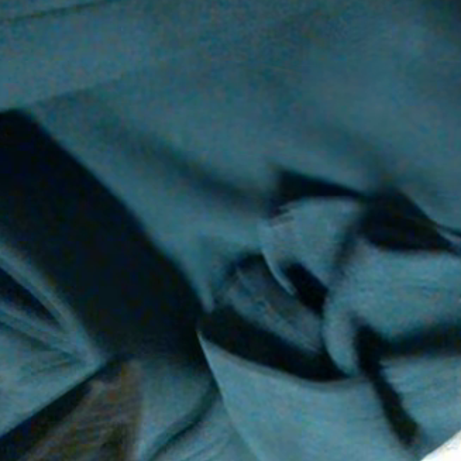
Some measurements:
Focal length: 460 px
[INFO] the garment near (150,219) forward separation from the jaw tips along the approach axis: 9 cm
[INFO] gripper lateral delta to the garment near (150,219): 6 cm left
